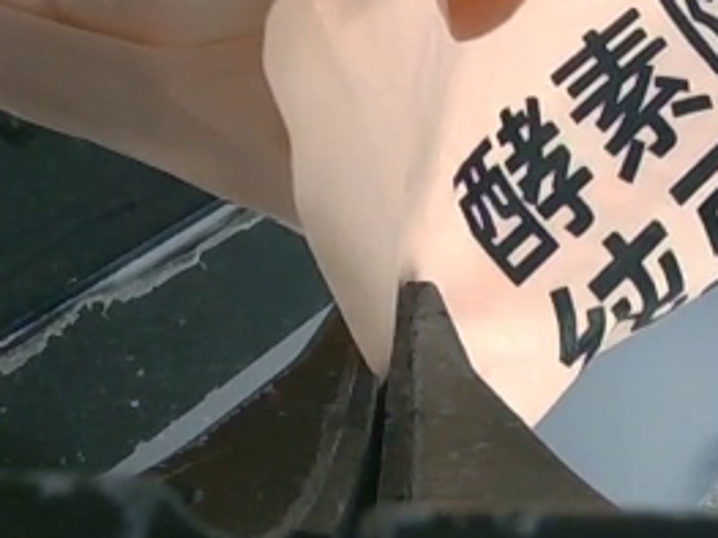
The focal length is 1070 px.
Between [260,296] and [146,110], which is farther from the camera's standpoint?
[260,296]

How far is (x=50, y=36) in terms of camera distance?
0.167 meters

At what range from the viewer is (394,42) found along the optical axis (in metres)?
0.124

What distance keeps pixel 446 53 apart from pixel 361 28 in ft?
0.079

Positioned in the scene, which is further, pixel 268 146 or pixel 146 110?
pixel 146 110

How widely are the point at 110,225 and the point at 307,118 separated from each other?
166 mm

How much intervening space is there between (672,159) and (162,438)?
186 millimetres

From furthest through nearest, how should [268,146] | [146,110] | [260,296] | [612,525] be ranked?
[260,296]
[146,110]
[268,146]
[612,525]

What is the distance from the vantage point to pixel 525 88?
16.2cm

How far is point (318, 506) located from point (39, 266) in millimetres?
200

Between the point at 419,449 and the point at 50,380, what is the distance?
20.4 cm

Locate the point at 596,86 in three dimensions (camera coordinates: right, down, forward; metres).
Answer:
(0.038, -0.029, 0.167)

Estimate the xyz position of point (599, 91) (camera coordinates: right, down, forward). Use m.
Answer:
(0.039, -0.028, 0.167)

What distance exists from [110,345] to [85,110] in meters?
0.117

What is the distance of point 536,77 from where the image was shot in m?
0.163

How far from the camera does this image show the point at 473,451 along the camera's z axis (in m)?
0.086

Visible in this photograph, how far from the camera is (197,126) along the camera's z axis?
0.155m

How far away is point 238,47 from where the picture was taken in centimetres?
13.8

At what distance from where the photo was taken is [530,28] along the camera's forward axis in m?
0.161

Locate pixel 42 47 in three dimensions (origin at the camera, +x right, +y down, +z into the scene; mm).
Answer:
(-50, -35, 171)

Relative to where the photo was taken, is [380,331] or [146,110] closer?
[380,331]

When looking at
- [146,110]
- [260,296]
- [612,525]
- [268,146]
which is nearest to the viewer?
[612,525]

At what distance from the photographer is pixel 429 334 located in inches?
4.59
